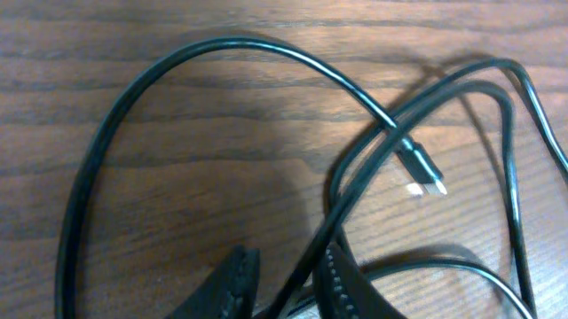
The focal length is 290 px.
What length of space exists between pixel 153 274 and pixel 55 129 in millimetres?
54

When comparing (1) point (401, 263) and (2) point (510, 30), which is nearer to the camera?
(1) point (401, 263)

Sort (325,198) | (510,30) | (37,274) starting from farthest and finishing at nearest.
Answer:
(510,30) → (325,198) → (37,274)

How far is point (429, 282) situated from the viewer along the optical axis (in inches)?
4.99

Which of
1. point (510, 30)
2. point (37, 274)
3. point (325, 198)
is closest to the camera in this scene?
point (37, 274)

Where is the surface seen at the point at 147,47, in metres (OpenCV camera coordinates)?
(-0.047, -0.038, 0.098)

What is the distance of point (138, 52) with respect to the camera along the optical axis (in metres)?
0.096

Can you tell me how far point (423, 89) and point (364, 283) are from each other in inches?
4.00

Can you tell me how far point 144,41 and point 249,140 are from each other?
4.9 centimetres

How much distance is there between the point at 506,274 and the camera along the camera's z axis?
0.142 meters

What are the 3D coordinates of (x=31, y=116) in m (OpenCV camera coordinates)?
(-0.077, -0.013, 0.086)

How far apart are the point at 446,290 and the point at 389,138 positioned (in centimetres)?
7.5

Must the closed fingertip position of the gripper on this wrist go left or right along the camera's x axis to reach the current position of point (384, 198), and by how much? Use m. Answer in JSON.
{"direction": "right", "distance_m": 0.043}

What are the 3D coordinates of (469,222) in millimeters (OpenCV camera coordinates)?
(88, 30, 137)

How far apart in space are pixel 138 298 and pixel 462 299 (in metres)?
0.136

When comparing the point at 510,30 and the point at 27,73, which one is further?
the point at 510,30

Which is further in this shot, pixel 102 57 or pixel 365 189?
pixel 365 189

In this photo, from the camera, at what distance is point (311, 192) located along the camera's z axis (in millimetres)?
112

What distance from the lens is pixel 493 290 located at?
0.138m

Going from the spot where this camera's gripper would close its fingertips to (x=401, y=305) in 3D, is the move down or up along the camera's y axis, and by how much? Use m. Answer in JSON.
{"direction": "down", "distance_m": 0.028}

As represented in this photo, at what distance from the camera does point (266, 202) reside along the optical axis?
106mm

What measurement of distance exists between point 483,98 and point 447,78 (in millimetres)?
26

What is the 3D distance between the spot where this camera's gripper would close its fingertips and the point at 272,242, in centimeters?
1.2

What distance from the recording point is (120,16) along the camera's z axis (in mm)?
96

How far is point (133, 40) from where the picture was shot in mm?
96

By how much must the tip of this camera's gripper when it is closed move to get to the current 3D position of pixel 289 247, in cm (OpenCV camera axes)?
(0.2, -0.1, 1.3)

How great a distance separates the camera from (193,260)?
9.7 cm
